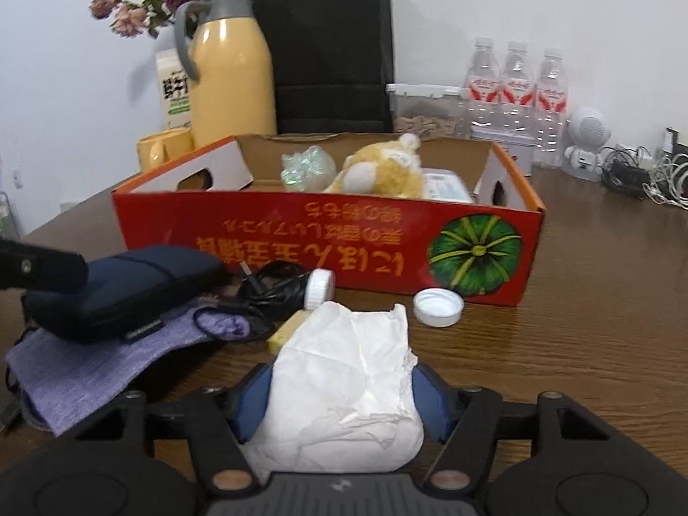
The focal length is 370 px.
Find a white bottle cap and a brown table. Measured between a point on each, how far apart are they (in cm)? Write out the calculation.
White bottle cap: at (437, 308), depth ~ 22.1 cm
Brown table: at (592, 323), depth ~ 21.7 cm
Difference across the image ~ 11.8 cm
Depth difference = 22.1 - 21.7 = 0.4 cm
Distance = sqrt(difference across the image**2 + depth difference**2) = sqrt(11.8**2 + 0.4**2) = 11.8 cm
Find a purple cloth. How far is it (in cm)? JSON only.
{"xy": [88, 368], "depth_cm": 14.7}
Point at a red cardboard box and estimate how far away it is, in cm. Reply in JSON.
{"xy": [323, 247], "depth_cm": 24.3}
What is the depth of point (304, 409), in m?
0.11
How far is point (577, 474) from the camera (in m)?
0.05
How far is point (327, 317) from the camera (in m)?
0.15
